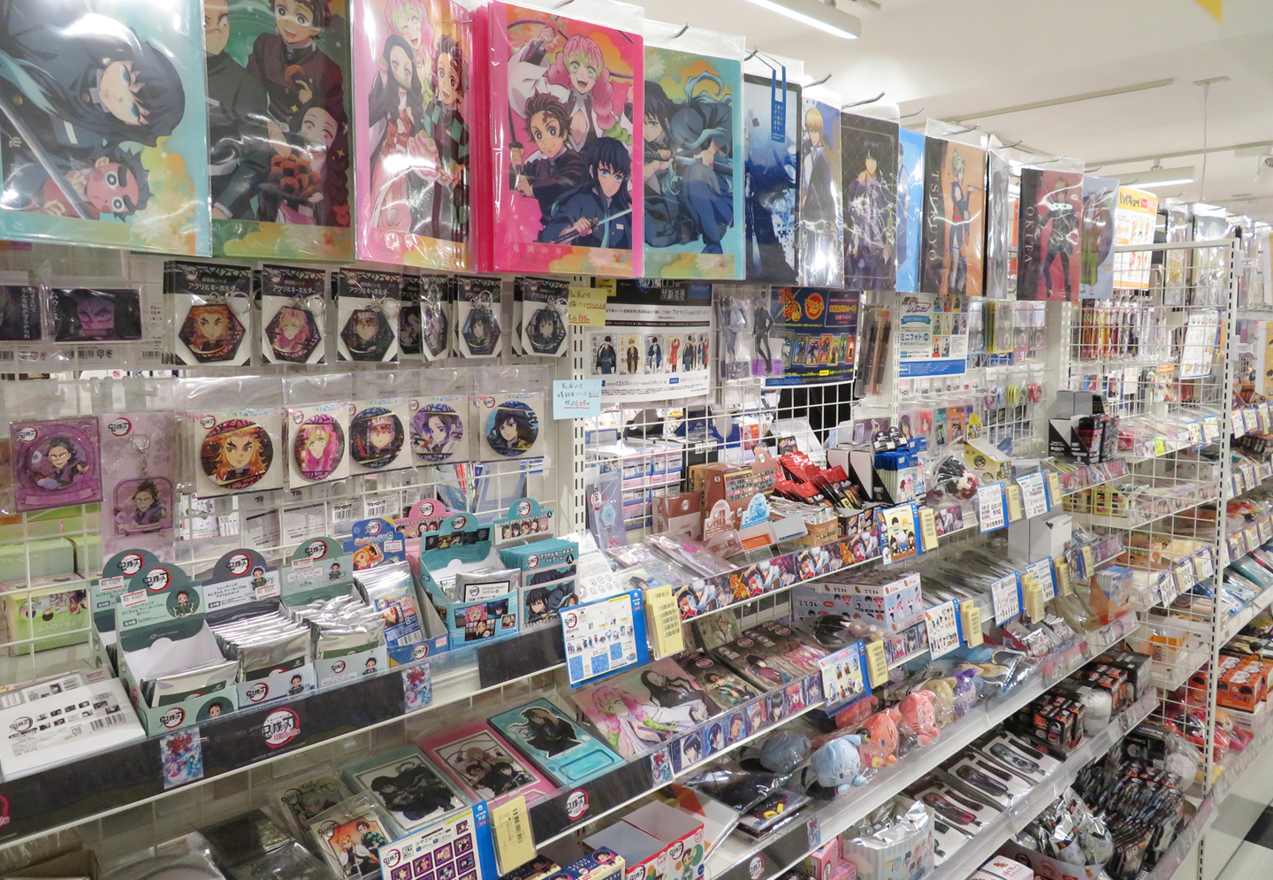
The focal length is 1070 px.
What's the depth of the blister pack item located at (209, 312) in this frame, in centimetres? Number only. 116
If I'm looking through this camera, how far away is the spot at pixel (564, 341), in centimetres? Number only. 145
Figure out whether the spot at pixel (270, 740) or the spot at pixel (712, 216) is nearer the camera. spot at pixel (270, 740)
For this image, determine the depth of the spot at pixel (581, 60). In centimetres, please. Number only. 128
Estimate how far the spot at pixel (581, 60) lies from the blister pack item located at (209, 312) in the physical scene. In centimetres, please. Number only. 52
